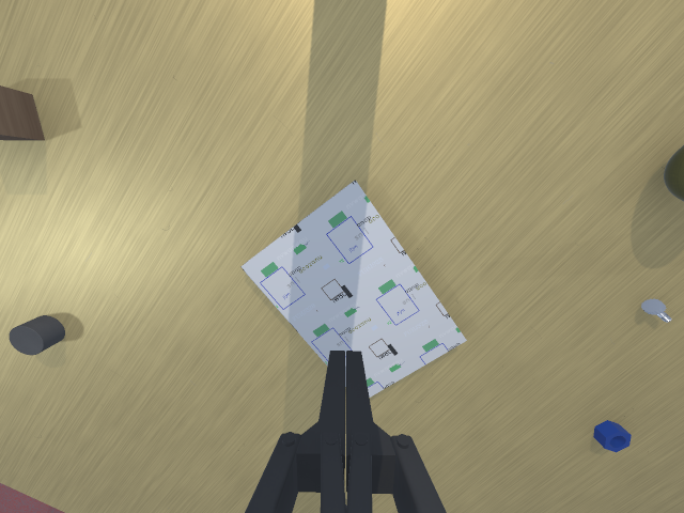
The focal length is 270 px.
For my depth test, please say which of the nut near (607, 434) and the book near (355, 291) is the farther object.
nut

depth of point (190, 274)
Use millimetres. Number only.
249

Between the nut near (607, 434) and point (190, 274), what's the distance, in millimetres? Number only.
456

